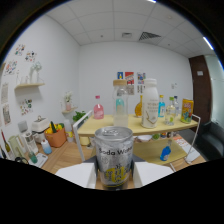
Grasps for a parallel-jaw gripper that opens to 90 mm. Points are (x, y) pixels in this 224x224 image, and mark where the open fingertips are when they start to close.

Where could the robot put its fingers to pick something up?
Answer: [[162, 146], [173, 148]]

